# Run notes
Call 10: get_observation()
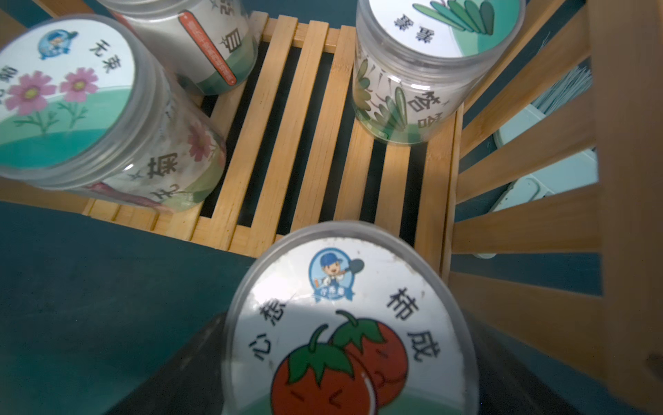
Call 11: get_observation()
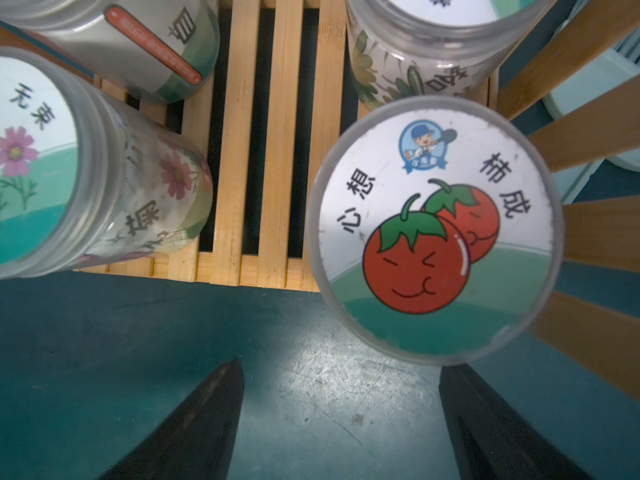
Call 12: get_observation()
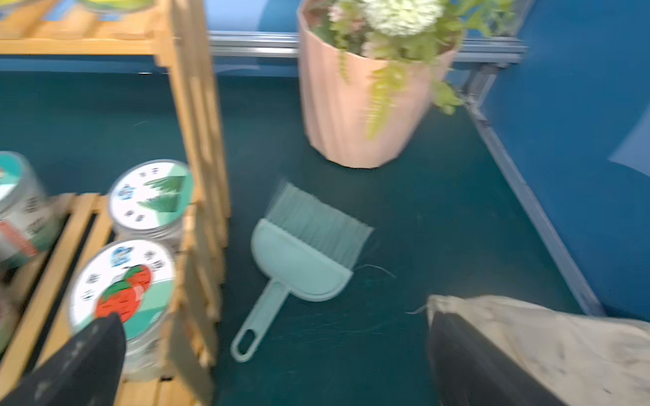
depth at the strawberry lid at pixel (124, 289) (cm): 24.9
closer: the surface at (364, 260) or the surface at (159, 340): surface at (159, 340)
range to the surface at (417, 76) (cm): 34.4
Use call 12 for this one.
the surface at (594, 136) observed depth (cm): 46.6
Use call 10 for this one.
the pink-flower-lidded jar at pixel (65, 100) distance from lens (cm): 10.7
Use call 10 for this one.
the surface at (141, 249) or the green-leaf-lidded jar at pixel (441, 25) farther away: surface at (141, 249)
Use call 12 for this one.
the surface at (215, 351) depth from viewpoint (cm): 32.3
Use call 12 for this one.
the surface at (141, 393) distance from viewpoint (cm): 29.2
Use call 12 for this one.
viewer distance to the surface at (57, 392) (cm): 7.0
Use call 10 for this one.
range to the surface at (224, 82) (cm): 19.7
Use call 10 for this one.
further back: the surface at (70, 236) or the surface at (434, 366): surface at (70, 236)
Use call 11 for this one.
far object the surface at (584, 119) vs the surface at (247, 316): surface at (247, 316)
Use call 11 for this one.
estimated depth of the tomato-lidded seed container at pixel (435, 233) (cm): 8.6
